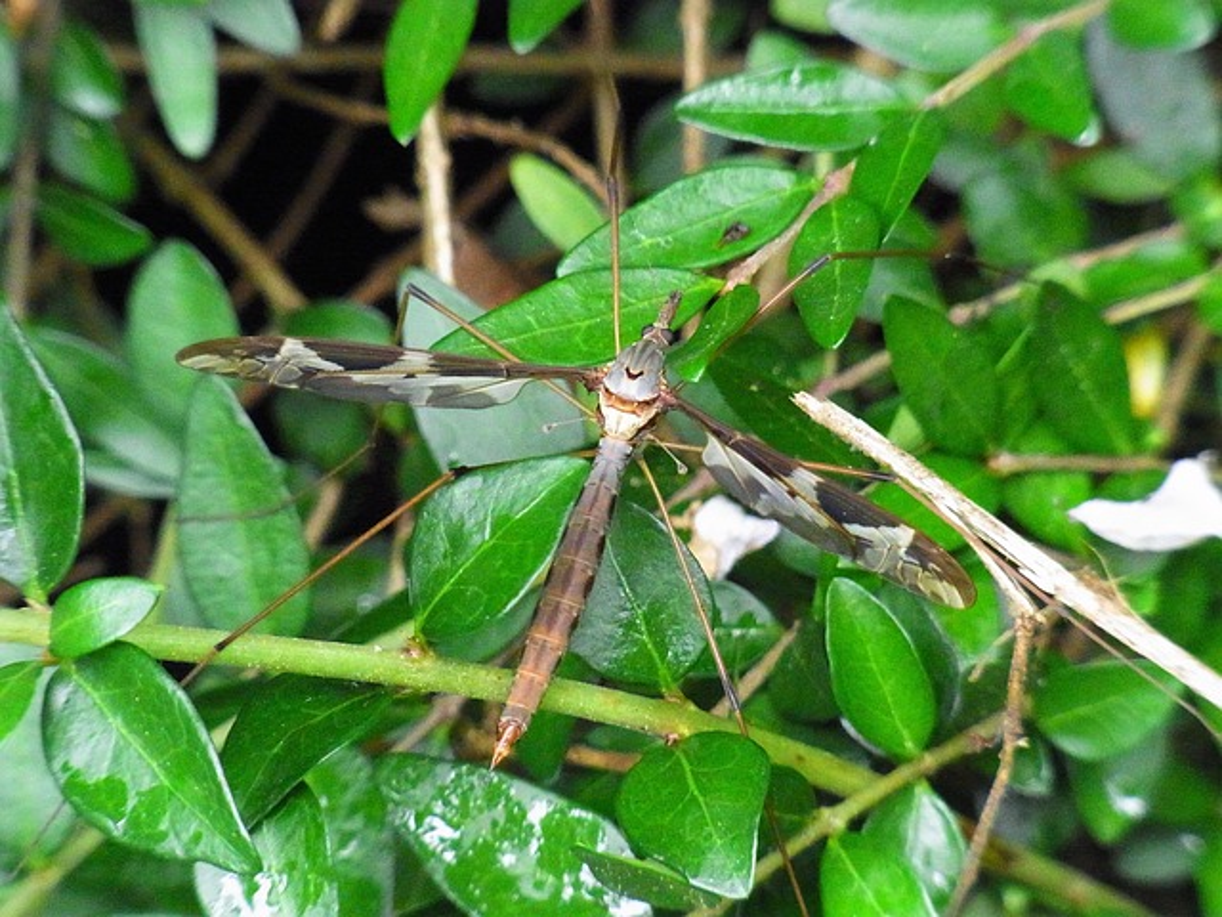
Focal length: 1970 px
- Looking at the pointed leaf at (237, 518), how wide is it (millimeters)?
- 8mm
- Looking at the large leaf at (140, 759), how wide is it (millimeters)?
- 9mm
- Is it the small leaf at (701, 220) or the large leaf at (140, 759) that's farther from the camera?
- the small leaf
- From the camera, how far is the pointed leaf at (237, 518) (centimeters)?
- 13.3cm
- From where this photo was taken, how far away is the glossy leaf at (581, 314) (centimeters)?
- 13.2cm
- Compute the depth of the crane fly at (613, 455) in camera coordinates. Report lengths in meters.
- 0.139m
